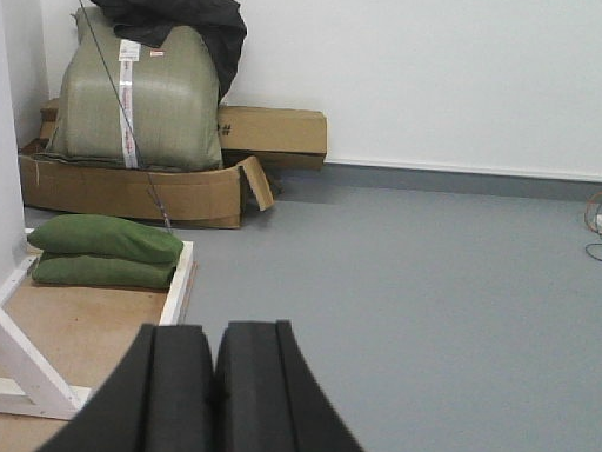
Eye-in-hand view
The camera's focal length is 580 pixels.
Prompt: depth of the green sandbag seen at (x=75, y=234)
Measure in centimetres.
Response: About 178.6cm.

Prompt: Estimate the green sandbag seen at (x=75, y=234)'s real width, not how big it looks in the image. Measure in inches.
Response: Something like 4.6in.

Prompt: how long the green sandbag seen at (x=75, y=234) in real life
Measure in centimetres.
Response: It's about 45.6cm long.

